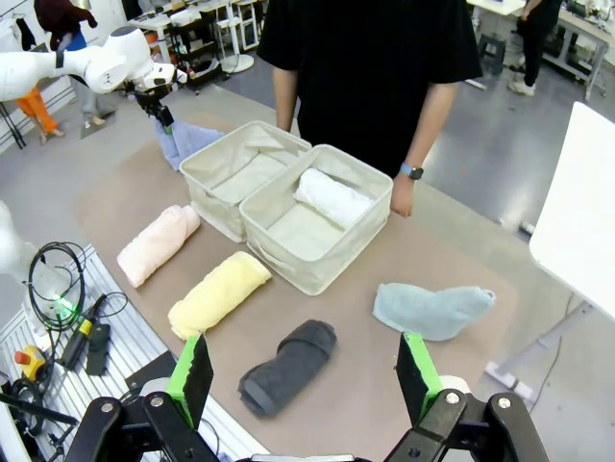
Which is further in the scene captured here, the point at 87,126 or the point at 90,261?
the point at 87,126

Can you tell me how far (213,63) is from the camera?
9.763ft

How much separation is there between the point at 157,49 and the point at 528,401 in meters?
3.896

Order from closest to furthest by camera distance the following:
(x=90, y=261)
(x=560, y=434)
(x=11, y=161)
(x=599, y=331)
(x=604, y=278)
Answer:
(x=604, y=278) → (x=90, y=261) → (x=560, y=434) → (x=599, y=331) → (x=11, y=161)

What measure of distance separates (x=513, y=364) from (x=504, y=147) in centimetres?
182.1

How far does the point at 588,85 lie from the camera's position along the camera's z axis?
2.989 meters

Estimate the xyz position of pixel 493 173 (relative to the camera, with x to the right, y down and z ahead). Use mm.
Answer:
(1329, -467, 2224)

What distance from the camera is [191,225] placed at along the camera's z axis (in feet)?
2.655

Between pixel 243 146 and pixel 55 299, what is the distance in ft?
2.337

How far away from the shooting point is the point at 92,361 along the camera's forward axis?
0.780m

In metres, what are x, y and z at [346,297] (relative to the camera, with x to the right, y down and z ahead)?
(0.081, 0.123, 0.721)

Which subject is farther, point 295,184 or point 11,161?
point 11,161

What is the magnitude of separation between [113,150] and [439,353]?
2835 millimetres

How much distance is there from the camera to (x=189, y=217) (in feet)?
2.637

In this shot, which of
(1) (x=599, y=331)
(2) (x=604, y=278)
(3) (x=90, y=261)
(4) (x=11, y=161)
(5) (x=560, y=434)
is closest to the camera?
(2) (x=604, y=278)

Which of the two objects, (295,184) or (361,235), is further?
(295,184)

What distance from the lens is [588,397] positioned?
4.130 ft

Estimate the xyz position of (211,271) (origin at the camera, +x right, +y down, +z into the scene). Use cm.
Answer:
(-21.7, 7.4, 77.1)

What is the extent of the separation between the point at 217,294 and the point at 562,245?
89.5 cm

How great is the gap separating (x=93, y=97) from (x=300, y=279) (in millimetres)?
3153

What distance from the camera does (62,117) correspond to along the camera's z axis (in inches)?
120.72

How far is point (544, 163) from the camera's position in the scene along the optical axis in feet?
7.520

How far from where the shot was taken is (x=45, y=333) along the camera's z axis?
2.730 feet
